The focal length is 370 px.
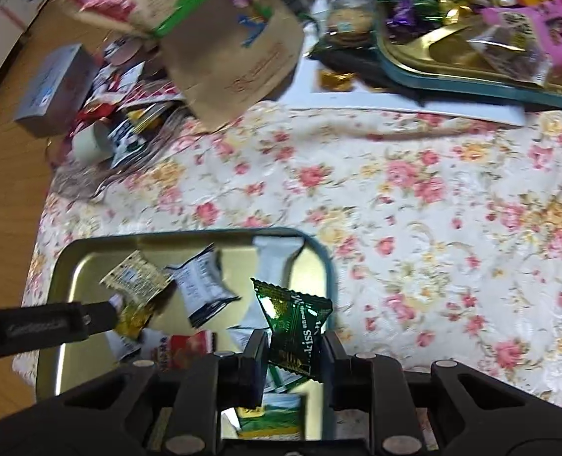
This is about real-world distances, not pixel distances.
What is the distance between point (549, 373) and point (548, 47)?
0.934 ft

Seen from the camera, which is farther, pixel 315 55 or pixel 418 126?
pixel 315 55

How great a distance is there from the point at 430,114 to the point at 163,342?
1.044 ft

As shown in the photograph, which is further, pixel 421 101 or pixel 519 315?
pixel 421 101

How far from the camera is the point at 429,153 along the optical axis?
1.021ft

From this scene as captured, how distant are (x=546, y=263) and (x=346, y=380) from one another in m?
0.255

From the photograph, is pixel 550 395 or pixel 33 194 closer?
pixel 550 395

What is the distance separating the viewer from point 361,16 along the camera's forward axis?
33.2 cm

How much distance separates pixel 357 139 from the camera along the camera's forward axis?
1.088 feet

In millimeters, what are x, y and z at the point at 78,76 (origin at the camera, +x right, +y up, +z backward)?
(-286, 216, -433)

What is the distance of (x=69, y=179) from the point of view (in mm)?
400

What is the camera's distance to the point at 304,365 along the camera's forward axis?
130 millimetres

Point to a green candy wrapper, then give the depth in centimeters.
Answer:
(295,321), 13.4 centimeters

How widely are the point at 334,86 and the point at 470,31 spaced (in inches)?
5.64

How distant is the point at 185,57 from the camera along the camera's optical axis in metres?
0.326

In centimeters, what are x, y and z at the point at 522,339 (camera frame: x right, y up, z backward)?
(18.8, -8.5, -23.4)

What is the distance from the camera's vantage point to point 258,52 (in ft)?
1.124

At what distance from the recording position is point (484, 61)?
273mm
